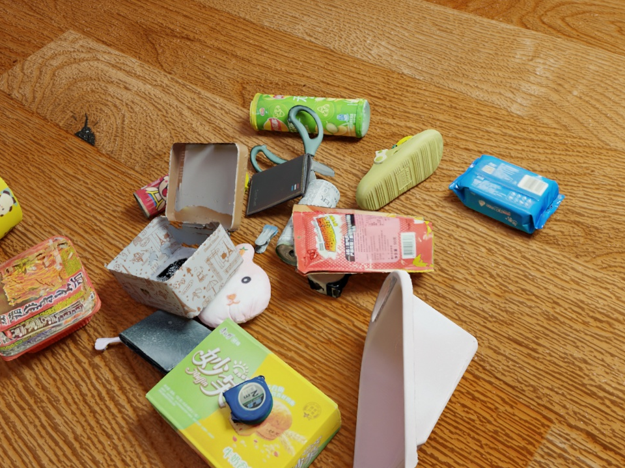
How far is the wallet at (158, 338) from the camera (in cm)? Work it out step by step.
Opposite edges: (149, 363), (195, 320)
Physical size parallel to the image plane ≈ 9.2 cm
Size in the image = √((195 - 149)² + (363 - 320)²) = 63 px
Focal length ≈ 600 px
Depth = focal length × physical size / size in the image = 600 × 9.2 / 63 = 87.6 cm
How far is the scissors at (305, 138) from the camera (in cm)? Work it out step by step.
Opposite edges: (255, 169), (332, 169)
Physical size parallel to the image plane ≈ 13.9 cm
Size in the image = 332 - 255 = 77 px
Depth = focal length × physical size / size in the image = 600 × 13.9 / 77 = 108.3 cm
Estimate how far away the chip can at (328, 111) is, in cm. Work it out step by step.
Opposite edges: (249, 112), (369, 118)
Physical size parallel to the image plane ≈ 22.7 cm
Size in the image = √((369 - 249)² + (118 - 112)²) = 120 px
Depth = focal length × physical size / size in the image = 600 × 22.7 / 120 = 113.5 cm
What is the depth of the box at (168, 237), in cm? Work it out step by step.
Opposite edges: (240, 143), (151, 306)
Physical size parallel to the image plane ≈ 28.6 cm
Size in the image = √((240 - 151)² + (306 - 143)²) = 186 px
Depth = focal length × physical size / size in the image = 600 × 28.6 / 186 = 92.3 cm
